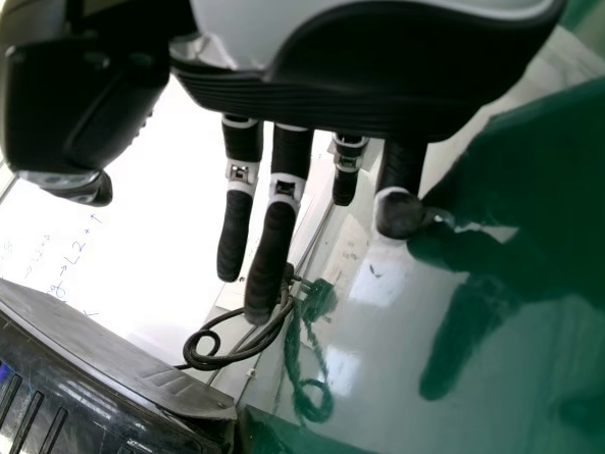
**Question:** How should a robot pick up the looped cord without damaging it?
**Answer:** Grip it gently around the bundled loops and lift slowly, without yanking or sharply bending it.

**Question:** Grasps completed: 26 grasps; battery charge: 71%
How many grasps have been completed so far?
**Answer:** So far, 26 grasps have been completed.

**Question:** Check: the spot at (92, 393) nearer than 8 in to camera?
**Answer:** Yes

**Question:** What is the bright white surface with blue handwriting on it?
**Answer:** It looks like a whiteboard.

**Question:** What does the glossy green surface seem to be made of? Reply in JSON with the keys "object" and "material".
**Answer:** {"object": "glossy green surface", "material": "smooth glass or glossy plastic"}

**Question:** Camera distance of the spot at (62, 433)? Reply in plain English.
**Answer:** Its depth is about 3 in.

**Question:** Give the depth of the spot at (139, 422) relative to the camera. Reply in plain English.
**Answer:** Depth: 3 in.

